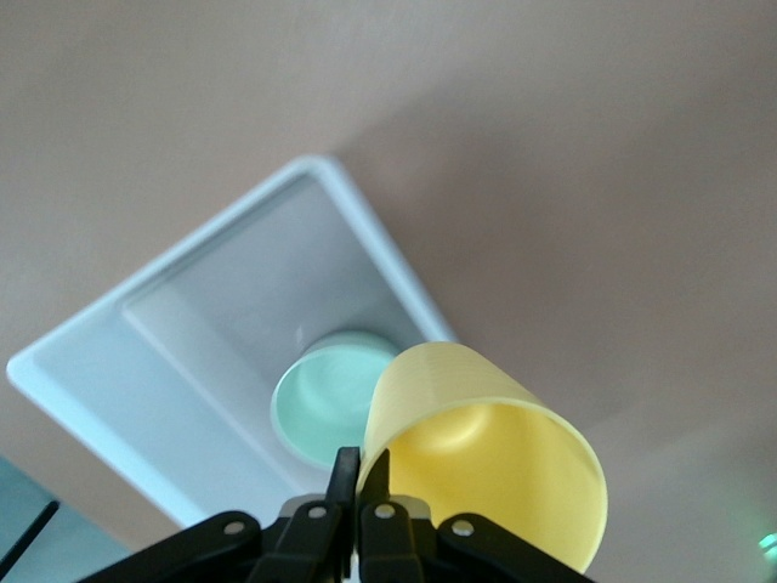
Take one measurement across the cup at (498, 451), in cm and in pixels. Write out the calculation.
Actual size: about 8.3 cm
Endpoints: (370, 411), (606, 486)
Size in the image = sqrt((606 - 370)^2 + (486 - 411)^2) = 248 px
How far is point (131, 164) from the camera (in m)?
0.337
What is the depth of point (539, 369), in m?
0.413
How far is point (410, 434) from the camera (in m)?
0.224
